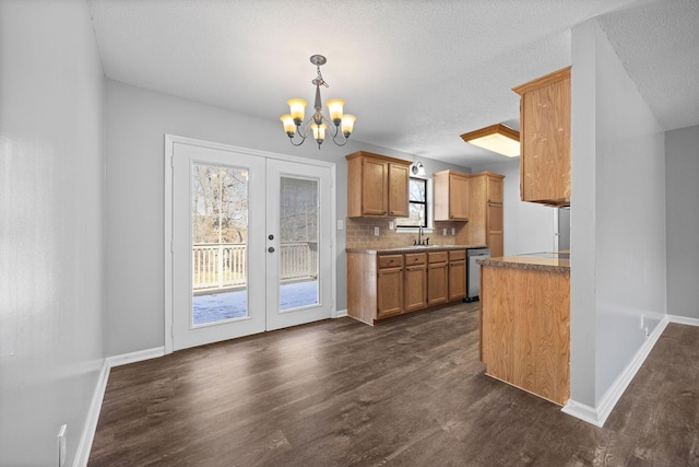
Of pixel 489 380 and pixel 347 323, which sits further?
pixel 347 323

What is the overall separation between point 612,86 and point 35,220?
332 cm

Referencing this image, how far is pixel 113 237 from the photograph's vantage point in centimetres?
272

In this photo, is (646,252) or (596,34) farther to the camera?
(646,252)

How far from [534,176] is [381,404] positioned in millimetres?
1954

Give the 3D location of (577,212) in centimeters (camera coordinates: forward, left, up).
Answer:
(196, -145, 13)

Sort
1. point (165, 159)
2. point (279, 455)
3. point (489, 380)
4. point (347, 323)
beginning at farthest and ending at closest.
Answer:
point (347, 323)
point (165, 159)
point (489, 380)
point (279, 455)

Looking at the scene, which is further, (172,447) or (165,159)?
(165,159)

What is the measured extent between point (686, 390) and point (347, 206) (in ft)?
11.9

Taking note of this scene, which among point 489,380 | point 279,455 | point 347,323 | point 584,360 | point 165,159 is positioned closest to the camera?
point 279,455

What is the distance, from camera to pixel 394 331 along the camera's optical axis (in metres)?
3.62

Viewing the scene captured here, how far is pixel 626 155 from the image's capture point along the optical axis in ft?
8.07

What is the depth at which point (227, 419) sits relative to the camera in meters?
1.93

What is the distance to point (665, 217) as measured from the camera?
3.99m

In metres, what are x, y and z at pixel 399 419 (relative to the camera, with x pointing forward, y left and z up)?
(1.92, -0.31, -1.15)

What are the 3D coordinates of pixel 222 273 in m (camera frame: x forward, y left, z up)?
(3.34, 1.38, -0.44)

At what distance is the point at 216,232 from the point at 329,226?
57.2 inches

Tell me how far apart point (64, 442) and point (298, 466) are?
1.00 meters

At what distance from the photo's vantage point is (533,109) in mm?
2287

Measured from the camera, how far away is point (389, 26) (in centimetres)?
206

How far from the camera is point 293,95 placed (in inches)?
120

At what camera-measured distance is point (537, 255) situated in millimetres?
3098

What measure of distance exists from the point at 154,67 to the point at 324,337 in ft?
9.79
